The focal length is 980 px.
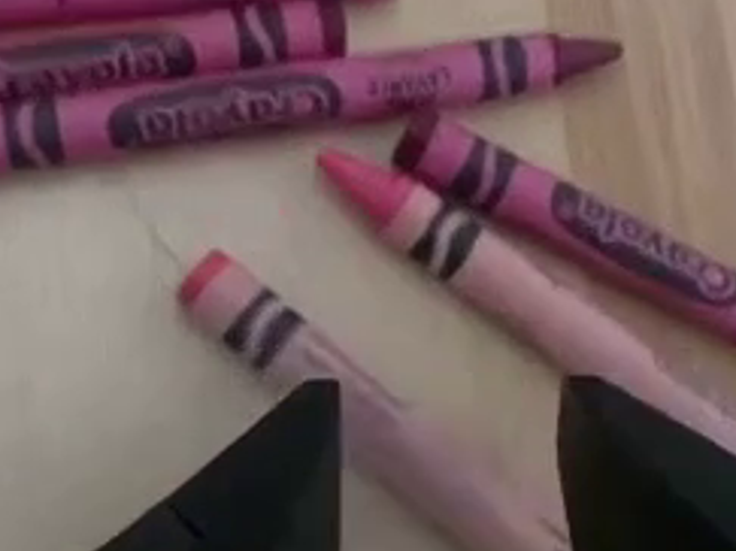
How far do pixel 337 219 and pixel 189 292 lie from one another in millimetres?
22

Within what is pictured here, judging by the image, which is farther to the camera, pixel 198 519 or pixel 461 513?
pixel 461 513

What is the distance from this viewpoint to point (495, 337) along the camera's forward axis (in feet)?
0.430

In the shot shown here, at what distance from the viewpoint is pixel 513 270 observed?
12.7 centimetres

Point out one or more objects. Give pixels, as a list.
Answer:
- pale pink crayon (349, 404)

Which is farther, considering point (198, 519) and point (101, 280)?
point (101, 280)

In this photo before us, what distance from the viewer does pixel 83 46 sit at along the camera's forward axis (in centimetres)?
12.4

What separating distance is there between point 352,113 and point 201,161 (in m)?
0.021

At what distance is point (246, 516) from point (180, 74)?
0.237 ft

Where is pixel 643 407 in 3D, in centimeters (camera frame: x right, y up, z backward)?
(2.7, -1.3, -9.7)

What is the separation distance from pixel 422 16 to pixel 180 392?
0.205 feet

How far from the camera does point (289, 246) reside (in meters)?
0.129

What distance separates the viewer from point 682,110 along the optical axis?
0.473 ft

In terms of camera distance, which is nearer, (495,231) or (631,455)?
(631,455)

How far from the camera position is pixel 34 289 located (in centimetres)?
12.2

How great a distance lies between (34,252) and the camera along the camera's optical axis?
123 millimetres

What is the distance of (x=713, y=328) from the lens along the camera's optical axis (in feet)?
0.438

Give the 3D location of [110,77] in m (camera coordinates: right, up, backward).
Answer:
(-0.033, 0.025, -0.124)
